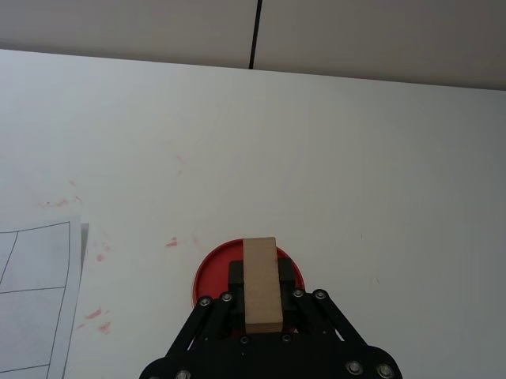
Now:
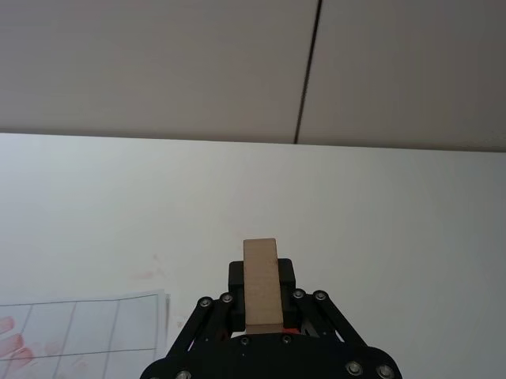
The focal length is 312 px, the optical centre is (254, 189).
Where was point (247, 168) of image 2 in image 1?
[193, 90]
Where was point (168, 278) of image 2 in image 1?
[88, 205]
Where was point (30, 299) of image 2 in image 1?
out of view
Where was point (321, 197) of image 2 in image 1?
[278, 122]
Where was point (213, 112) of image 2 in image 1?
[152, 23]
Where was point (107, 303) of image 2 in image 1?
[0, 234]
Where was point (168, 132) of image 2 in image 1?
[97, 47]
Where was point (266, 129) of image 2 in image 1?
[217, 50]
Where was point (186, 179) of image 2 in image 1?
[116, 98]
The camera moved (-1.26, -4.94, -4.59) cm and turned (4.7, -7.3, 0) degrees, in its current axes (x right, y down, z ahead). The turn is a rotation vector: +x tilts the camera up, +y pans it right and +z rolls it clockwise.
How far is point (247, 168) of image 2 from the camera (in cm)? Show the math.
Same point in image 1: (193, 90)
Lens distortion: small
With the camera's turn undone = (193, 90) rotated by (-4.7, 7.3, 0) degrees = (234, 119)
Disparity in y = 119 - 168 = -49 px
Pixels from centre = 119 - 189 = -70 px
Depth = (focal length × move down - pixels from centre × move ahead) / disparity = (312 × (-4.94) - (-70) × (-4.59)) / (-49) = (-1541.28 - 321.3) / (-49) = -1862.58 / (-49) = 38.0 cm
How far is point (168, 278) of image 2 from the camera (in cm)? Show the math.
Same point in image 1: (88, 205)
Lens distortion: small
With the camera's turn undone = (88, 205) rotated by (-4.7, 7.3, 0) degrees = (135, 229)
Disparity in y = 229 - 278 = -49 px
Pixels from centre = 229 - 189 = 40 px
Depth = (focal length × move down - pixels from centre × move ahead) / disparity = (312 × (-4.94) - 40 × (-4.59)) / (-49) = (-1541.28 - (-183.6)) / (-49) = -1357.68 / (-49) = 27.7 cm
